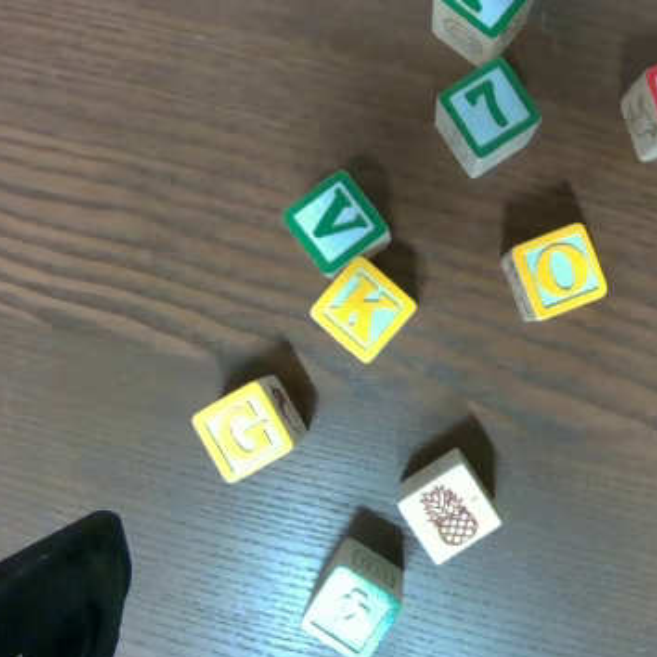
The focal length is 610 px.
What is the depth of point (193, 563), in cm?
26.0
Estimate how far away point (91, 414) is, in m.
0.259
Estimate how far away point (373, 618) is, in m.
0.230
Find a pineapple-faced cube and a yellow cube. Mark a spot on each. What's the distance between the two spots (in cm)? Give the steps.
Pineapple-faced cube: pixel (448, 507), depth ≈ 22.8 cm
Yellow cube: pixel (364, 307), depth ≈ 22.8 cm
Difference in the image plane ≈ 8.2 cm
Depth difference = 22.8 − 22.8 = 0.0 cm
Total distance = √(difference in the image plane² + depth difference²) = √(8.2² + 0.0²) = 8.2 cm
